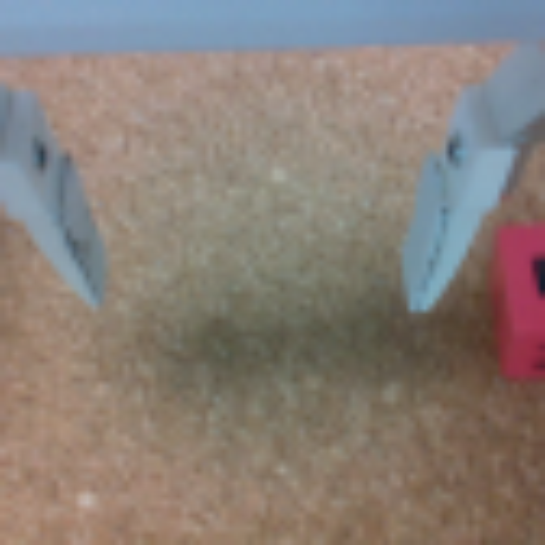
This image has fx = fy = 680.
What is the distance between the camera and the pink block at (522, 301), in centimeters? 18.4cm
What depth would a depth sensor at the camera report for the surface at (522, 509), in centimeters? 18.9cm
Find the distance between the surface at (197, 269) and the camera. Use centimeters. 24.8cm
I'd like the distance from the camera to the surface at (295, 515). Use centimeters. 19.9cm
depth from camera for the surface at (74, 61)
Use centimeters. 31.4cm
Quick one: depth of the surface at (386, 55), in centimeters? 28.4cm
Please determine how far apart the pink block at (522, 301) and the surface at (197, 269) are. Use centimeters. 11.4cm
